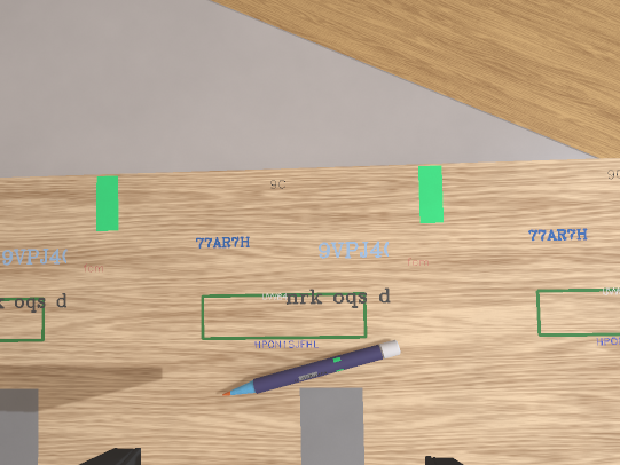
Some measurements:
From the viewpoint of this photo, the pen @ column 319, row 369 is 24.9 cm away.
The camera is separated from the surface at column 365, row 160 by 27.0 cm.
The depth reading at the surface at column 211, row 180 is 27.2 cm.
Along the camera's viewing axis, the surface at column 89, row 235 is 27.2 cm out.
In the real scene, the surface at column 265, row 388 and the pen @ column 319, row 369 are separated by 3.7 cm, point to point.
